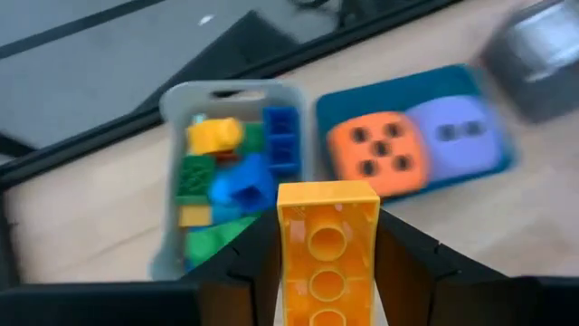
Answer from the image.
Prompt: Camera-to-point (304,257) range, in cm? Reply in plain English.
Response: Somewhere near 9 centimetres.

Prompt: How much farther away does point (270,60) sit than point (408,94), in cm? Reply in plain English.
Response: Around 6 centimetres deeper.

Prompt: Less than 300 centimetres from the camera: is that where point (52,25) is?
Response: Yes

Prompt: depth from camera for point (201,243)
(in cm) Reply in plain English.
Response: 26 centimetres from the camera.

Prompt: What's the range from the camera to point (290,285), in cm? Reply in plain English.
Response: It's about 10 centimetres away.

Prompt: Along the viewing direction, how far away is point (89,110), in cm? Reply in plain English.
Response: I'd say 127 centimetres.

